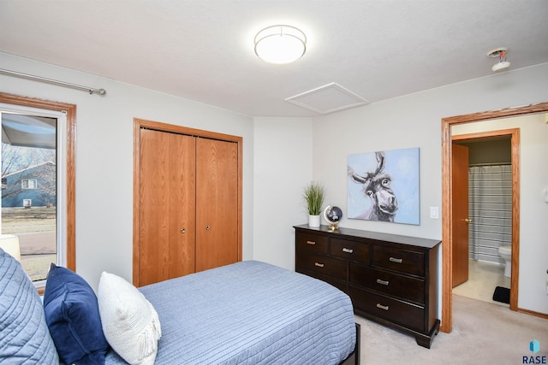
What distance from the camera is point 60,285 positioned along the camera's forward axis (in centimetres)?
126

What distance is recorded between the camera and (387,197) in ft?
10.1

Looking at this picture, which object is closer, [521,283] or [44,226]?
[44,226]

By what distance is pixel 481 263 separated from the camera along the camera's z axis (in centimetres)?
481

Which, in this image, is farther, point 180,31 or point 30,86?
point 30,86

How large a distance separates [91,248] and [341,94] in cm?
292

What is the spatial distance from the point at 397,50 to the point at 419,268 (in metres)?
1.92

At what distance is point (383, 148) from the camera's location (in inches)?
123

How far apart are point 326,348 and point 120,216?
7.11ft

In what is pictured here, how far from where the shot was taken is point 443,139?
8.81ft

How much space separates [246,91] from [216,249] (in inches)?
77.6

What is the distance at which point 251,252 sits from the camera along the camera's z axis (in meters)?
3.72

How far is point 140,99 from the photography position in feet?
8.89

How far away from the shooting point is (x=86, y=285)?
1.37 metres

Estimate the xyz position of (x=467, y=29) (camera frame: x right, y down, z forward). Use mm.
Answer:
(1252, -994, 1690)

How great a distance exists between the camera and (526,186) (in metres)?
3.11

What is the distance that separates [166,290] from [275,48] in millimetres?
1891

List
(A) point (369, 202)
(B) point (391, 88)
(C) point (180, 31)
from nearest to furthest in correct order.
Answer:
(C) point (180, 31) → (B) point (391, 88) → (A) point (369, 202)

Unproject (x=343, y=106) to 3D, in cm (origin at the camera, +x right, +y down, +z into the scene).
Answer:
(88, -96, 330)

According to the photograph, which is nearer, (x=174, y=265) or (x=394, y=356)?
(x=394, y=356)

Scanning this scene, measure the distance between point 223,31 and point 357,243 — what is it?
2.37m

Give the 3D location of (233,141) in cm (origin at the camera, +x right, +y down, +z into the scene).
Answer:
(-55, -56, 354)

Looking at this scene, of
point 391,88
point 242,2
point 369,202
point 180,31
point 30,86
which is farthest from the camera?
point 369,202
